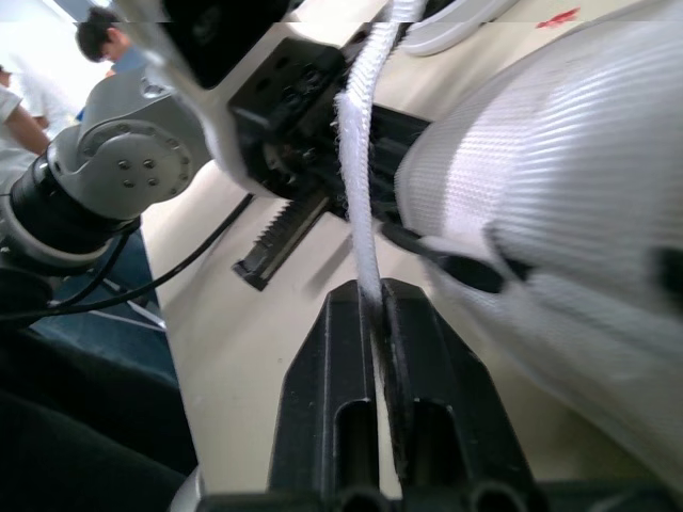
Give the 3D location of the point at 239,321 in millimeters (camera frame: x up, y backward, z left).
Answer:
(-36, -242, 60)

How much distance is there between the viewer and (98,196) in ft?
0.665

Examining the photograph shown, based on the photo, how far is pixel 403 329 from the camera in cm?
7.6

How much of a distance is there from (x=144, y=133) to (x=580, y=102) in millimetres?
178

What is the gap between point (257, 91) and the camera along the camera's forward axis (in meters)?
0.136

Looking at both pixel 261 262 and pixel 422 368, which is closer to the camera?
pixel 422 368

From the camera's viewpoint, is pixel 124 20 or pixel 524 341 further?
pixel 124 20

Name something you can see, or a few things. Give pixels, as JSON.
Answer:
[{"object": "white strap", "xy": [358, 160]}]

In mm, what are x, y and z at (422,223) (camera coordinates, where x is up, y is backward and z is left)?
(8, -92, -17)

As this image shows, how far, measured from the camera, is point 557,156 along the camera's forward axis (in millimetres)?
65

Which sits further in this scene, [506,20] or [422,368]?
[506,20]

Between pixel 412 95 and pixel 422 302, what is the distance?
0.712 feet

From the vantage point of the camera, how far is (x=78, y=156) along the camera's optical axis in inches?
7.49

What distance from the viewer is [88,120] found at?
0.608ft

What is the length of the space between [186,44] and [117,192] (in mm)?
114

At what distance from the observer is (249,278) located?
0.493 feet

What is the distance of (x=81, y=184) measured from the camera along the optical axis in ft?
0.643

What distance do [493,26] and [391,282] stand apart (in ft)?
0.742
